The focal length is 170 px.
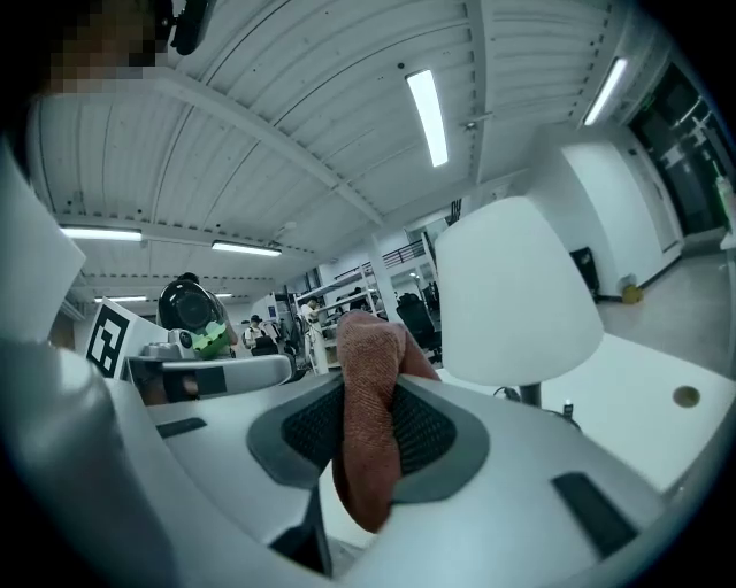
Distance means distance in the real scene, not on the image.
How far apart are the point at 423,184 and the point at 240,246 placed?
3.229 m

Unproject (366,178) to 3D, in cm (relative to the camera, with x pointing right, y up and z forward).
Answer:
(-6.3, 162.6, 234.2)

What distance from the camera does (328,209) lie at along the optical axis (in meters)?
2.834

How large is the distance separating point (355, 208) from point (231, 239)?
2.302 m

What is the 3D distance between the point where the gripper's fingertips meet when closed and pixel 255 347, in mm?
3024

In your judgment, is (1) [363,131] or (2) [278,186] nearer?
(1) [363,131]

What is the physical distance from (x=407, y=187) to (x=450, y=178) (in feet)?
2.775

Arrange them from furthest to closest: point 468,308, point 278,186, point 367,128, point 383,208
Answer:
1. point 383,208
2. point 278,186
3. point 367,128
4. point 468,308

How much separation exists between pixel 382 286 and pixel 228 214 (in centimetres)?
298.8

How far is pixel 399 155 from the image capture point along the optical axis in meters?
2.030

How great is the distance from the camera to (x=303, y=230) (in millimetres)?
3203

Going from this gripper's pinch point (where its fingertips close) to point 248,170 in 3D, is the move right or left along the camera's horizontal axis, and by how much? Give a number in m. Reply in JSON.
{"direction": "left", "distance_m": 1.402}

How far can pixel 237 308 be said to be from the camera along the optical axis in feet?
14.213

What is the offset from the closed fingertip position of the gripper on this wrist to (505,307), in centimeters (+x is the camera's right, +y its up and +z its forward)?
(14.1, 3.3, 3.9)

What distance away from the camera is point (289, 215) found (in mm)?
2631

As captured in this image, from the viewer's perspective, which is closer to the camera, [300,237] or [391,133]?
[391,133]

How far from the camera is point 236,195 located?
1788 mm

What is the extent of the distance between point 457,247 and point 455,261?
0.053ft

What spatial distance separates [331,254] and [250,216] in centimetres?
213.3

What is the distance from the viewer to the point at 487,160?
2.249m

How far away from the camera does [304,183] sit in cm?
207.5

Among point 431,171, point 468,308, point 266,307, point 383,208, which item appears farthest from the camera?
point 266,307

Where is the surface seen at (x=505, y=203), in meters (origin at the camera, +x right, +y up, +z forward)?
(0.144, 0.089, 0.147)

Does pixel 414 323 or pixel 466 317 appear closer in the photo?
pixel 466 317

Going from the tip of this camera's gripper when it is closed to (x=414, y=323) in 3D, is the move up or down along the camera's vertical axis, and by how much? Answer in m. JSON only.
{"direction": "down", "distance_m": 0.497}

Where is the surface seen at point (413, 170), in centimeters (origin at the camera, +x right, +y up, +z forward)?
(67.2, 183.4, 237.9)

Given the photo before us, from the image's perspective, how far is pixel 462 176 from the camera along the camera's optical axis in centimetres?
270.9
